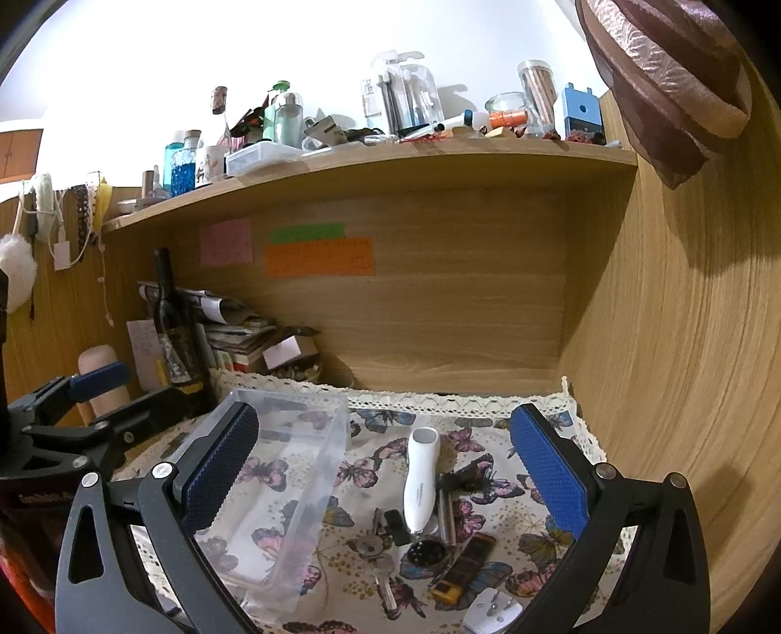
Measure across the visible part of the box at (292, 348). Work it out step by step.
Physical size ≈ 9.4 cm
Opposite edges: (264, 359), (314, 341)
Size in pixels = sqrt((314 - 264)^2 + (359 - 341)^2) = 53 px
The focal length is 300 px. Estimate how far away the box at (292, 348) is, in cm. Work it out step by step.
Distance from the camera = focal length * physical size / size in pixels = 300 * 9.4 / 53 = 53.2 cm
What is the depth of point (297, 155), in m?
0.25
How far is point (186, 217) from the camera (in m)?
0.40
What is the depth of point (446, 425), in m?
0.40
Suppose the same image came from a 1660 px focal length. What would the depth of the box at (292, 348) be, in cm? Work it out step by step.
Distance from the camera = focal length * physical size / size in pixels = 1660 * 9.4 / 53 = 294.4 cm
